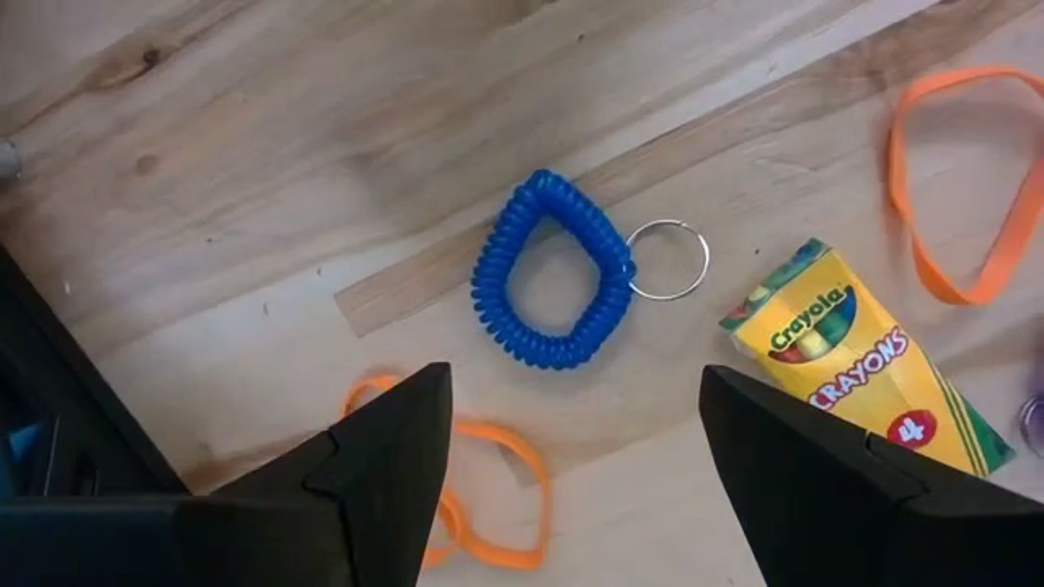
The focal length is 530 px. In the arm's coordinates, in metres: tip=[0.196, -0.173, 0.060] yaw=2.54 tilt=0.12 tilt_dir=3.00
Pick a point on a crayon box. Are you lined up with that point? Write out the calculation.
Crayon box: at (857, 362)
Going straight down, the gripper lands at: (540, 307)
Gap right in the image ≈ 0.088 m
Gap up in the image ≈ -0.011 m
Image right, in the arm's axes = (cos(yaw), sin(yaw)) = (cos(2.54), sin(2.54)) = (-0.824, 0.566)
Image up, in the arm's axes = (-sin(yaw), cos(yaw)) = (-0.566, -0.824)
Move = gap right * image right + gap up * image up = 0.088 * (-0.824, 0.566) + (-0.011) * (-0.566, -0.824) = (-0.066, 0.059) m
Target = tip + move = (0.196, -0.173) + (-0.066, 0.059) = (0.130, -0.114) m
Length of the move = sqrt((-0.066)^2 + 0.059^2) = 0.089 m
Lined up (within 0.02 m)? 0.089 >= 0.02, so no
